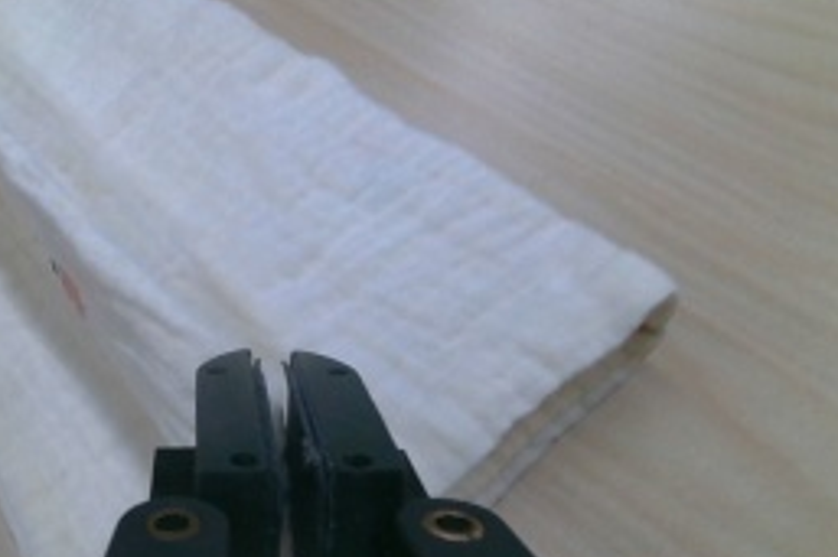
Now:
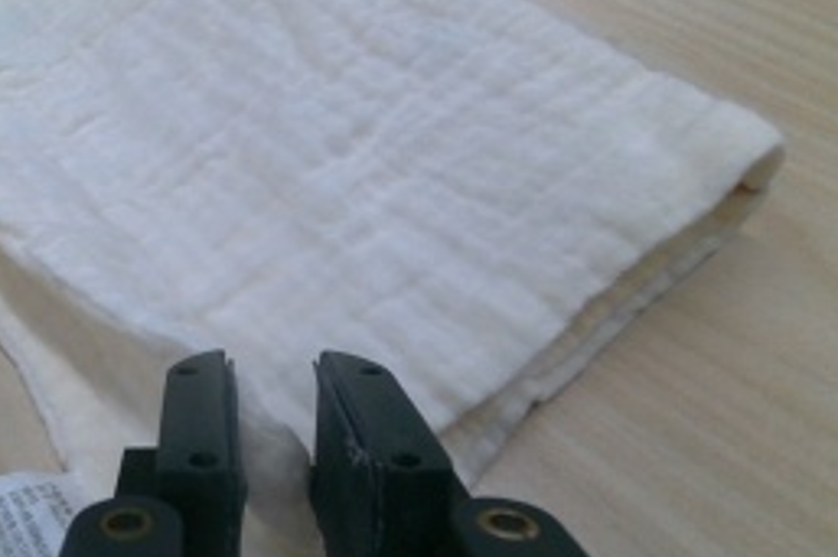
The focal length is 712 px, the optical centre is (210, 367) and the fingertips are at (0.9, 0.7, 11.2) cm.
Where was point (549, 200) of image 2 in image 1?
[480, 327]
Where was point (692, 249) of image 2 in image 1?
[602, 382]
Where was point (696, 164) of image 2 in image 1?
[606, 303]
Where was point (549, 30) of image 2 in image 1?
[479, 176]
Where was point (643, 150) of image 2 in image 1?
[561, 288]
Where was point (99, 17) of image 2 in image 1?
[77, 143]
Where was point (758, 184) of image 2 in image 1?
[657, 325]
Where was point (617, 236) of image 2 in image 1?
[540, 363]
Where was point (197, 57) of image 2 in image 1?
[164, 185]
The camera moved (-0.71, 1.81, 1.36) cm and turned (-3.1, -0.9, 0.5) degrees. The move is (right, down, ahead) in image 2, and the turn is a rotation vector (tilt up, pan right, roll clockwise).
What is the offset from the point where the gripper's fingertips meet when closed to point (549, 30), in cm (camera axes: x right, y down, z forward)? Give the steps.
In image 1: (479, 176)
Lens distortion: small
Corrected for the turn = (479, 176) rotated by (3.1, 0.9, -0.5) degrees = (495, 130)
Shift in y = 130 - 30 = 100 px
Pixels from centre = 130 - 367 = -237 px
Depth = (focal length × move down - pixels from centre × move ahead) / shift = (712 × 1.81 - (-237) × 1.36) / 100 = (1288.72 - (-322.32)) / 100 = 1611.04 / 100 = 16.1 cm
Right of the camera = (x - centre x) × depth / focal length = (549 - 210) × 16.1 / 712 = 7.7 cm
Down from the camera = (y - centre y) × depth / focal length = (30 - 367) × 16.1 / 712 = -7.6 cm
Offset = (right, down, depth) - fingertips = (7.7, -7.6, 16.1) - (0.9, 0.7, 11.2) = (6.8, -8.3, 4.9) cm
Would the fingertips close on that exact spot? no
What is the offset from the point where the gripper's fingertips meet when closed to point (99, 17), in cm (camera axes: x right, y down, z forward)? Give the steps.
In image 1: (77, 143)
Lens distortion: small
Corrected for the turn = (77, 143) rotated by (3.1, 0.9, -0.5) degrees = (84, 102)
Shift in y = 102 - 17 = 85 px
Pixels from centre = 102 - 367 = -265 px
Depth = (focal length × move down - pixels from centre × move ahead) / shift = (712 × 1.81 - (-265) × 1.36) / 85 = (1288.72 - (-360.4)) / 85 = 1649.12 / 85 = 19.4 cm
Right of the camera = (x - centre x) × depth / focal length = (99 - 210) × 19.4 / 712 = -3.0 cm
Down from the camera = (y - centre y) × depth / focal length = (17 - 367) × 19.4 / 712 = -9.5 cm
Offset = (right, down, depth) - fingertips = (-3.0, -9.5, 19.4) - (0.9, 0.7, 11.2) = (-3.9, -10.2, 8.2) cm
Would the fingertips close on that exact spot? no
